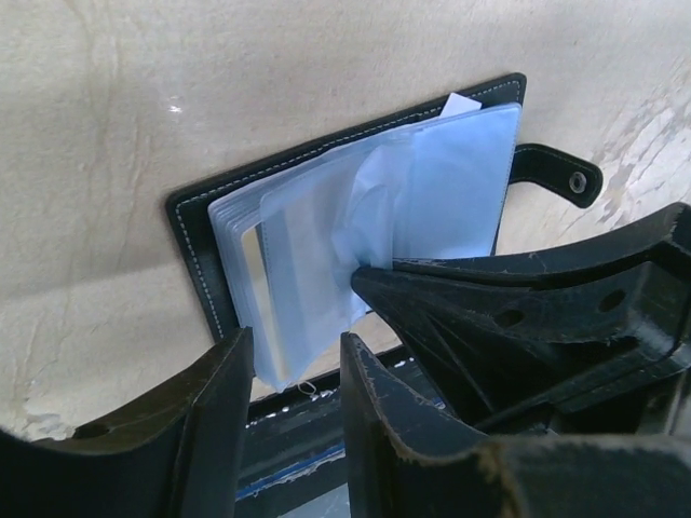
- Which is farther from the spot the photo was taken from, pixel x=354, y=295 or pixel x=153, y=336?
= pixel x=354, y=295
- What distance separates pixel x=132, y=427 from the camera? (in cm) Just the number.
= 7.0
- Can you tell me which is farther away, pixel x=225, y=302 or pixel x=95, y=64?
= pixel x=225, y=302
- Estimate depth: pixel x=334, y=330. (in cm) Just the number.
= 21.5
- How far is pixel x=487, y=140 from where the picture was taken? (in cm) Just the number.
= 20.1
- Not the pixel distance, the real one: how far is pixel x=132, y=427 from pixel x=354, y=295? (in cm) Just the number.
= 14.6
